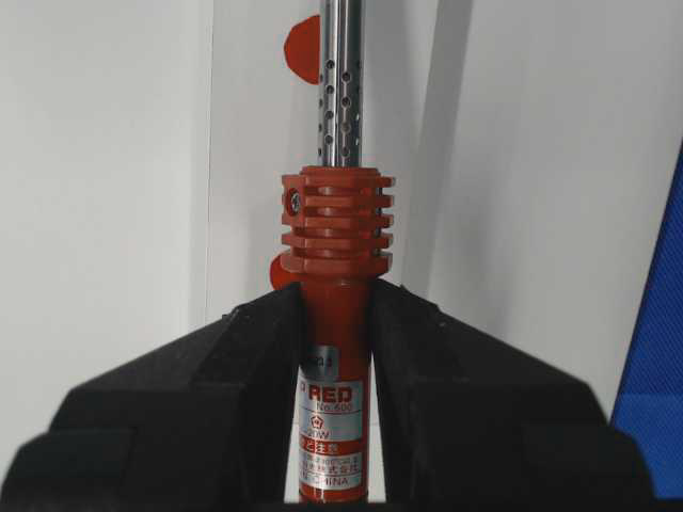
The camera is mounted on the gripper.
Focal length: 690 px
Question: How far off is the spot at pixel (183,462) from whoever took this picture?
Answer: Roughly 70 millimetres

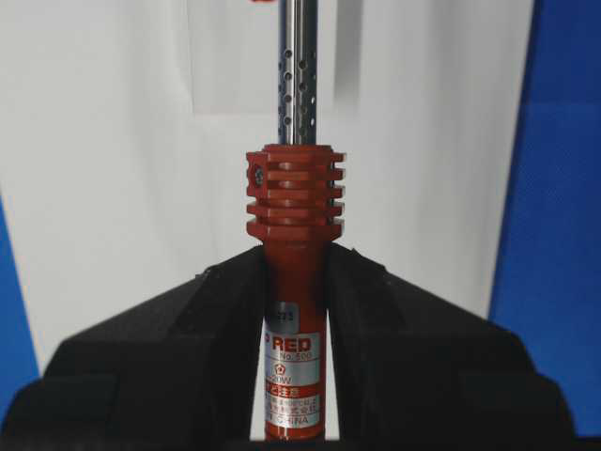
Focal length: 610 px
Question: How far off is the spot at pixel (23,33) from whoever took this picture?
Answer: Roughly 244 millimetres

